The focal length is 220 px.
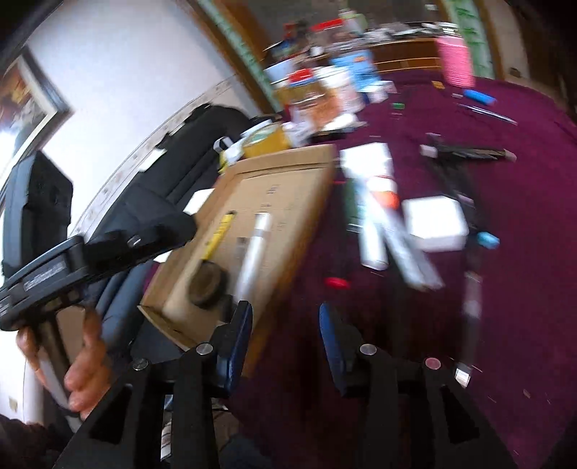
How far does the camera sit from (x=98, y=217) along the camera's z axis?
98.9 cm

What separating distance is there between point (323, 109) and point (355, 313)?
0.381m

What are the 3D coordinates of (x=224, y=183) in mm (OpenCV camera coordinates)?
(-111, -120, 385)

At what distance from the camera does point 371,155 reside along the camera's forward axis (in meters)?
0.256

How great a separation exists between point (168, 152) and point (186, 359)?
4.509 ft

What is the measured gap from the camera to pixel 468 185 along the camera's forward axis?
0.570ft

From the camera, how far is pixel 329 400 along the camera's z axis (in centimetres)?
14.2

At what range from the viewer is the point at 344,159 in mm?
277

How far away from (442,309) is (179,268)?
0.345 meters

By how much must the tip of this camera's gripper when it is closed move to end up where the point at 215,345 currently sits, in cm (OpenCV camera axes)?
(-2.9, 0.3, -4.9)

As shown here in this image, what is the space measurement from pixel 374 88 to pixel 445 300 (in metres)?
0.489

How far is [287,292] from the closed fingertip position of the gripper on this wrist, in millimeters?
85

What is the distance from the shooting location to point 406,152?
0.878 feet

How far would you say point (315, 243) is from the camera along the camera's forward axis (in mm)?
241

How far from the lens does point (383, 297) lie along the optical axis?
6.91 inches

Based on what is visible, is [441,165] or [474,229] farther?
[441,165]

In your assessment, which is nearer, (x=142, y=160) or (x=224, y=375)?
(x=224, y=375)

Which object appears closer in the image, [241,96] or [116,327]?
[116,327]

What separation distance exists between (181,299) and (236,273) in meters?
0.102

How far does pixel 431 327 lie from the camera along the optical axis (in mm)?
140

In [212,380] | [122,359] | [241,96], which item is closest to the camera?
[212,380]

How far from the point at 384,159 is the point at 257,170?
22.6 centimetres

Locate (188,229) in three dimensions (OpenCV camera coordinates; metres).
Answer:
(-0.056, -0.011, 0.119)

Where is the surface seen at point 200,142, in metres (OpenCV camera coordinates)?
(-0.530, -0.666, 1.208)

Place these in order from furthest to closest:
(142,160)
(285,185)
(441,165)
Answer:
(142,160) → (285,185) → (441,165)

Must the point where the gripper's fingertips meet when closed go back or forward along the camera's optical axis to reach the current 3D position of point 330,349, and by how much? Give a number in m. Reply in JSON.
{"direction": "back", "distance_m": 0.044}

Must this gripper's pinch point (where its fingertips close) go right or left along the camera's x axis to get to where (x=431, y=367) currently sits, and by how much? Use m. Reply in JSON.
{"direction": "right", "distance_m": 0.054}
